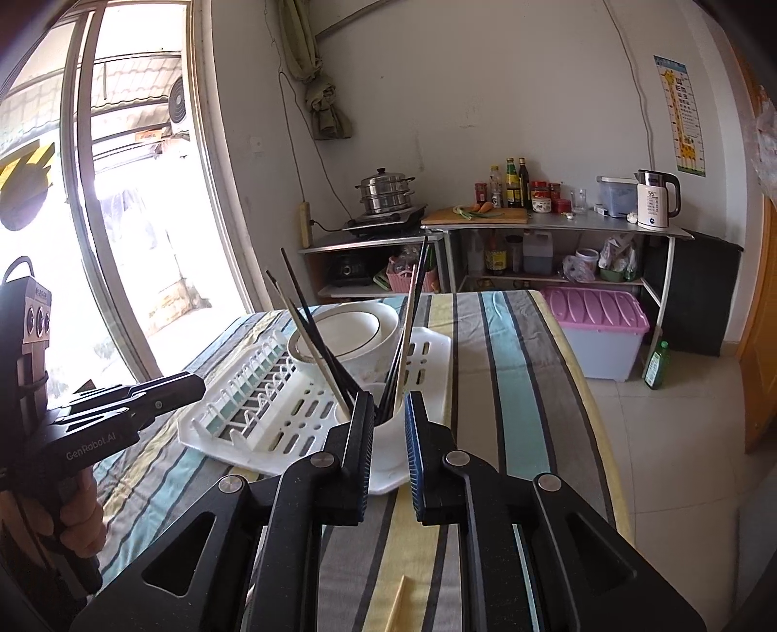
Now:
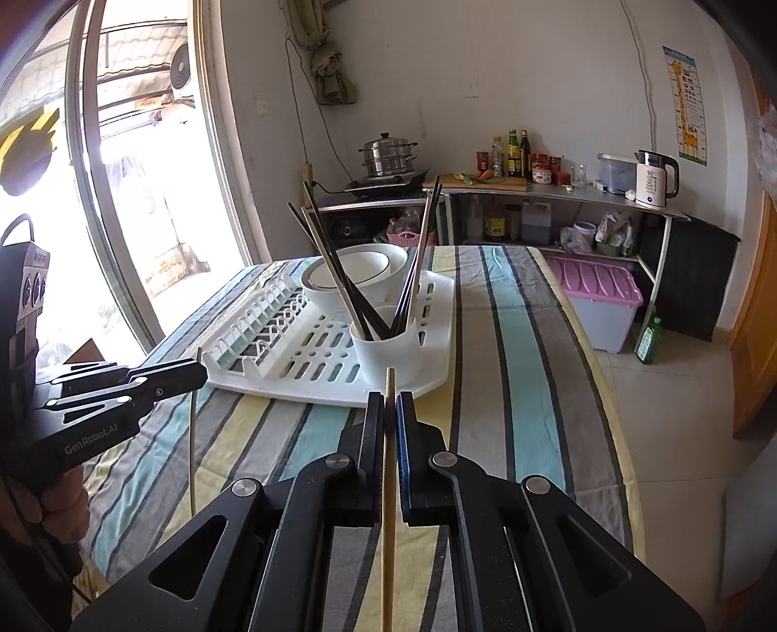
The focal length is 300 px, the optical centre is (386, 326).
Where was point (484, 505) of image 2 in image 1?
on the gripper
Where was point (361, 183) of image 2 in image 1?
[359, 222]
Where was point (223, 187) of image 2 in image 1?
[220, 229]
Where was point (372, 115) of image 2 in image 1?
[368, 149]
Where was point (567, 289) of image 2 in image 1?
[572, 323]
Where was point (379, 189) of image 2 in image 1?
[377, 228]
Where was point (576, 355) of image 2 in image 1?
[579, 421]
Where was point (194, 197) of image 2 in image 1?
[195, 233]
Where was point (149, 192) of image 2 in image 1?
[151, 227]
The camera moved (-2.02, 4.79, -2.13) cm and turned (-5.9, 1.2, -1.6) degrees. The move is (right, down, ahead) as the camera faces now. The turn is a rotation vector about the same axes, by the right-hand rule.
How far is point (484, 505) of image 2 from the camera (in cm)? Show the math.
Same point in image 1: it moves with the camera, so can't triangulate
Estimated depth ≈ 5.9 cm
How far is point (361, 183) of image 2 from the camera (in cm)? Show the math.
Same point in image 1: (359, 222)
Lens distortion: too large to triangulate
Estimated depth ≈ 128.0 cm
